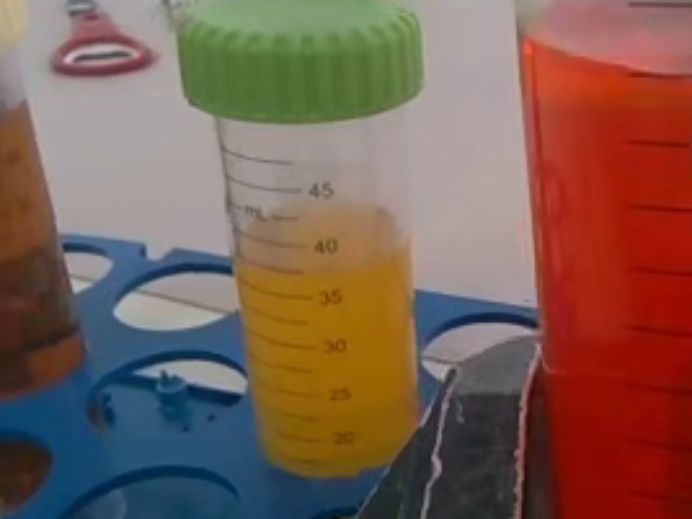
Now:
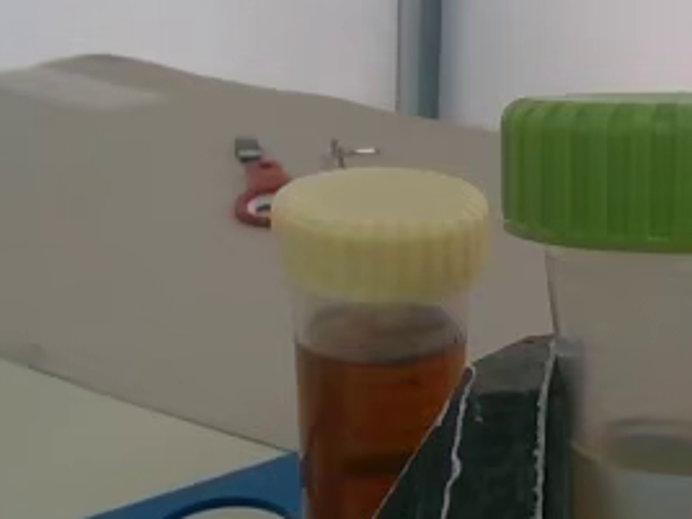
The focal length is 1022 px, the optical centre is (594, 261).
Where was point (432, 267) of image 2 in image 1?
moved
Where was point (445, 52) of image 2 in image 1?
out of view
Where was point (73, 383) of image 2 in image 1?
out of view
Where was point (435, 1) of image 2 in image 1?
out of view
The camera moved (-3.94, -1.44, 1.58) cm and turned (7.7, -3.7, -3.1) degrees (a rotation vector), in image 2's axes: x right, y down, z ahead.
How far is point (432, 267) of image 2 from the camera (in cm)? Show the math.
In image 1: it moved, so can't triangulate
Estimated depth ≈ 15.3 cm
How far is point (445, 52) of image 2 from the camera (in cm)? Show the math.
In image 1: out of view, so can't triangulate
Estimated depth ≈ 96.4 cm
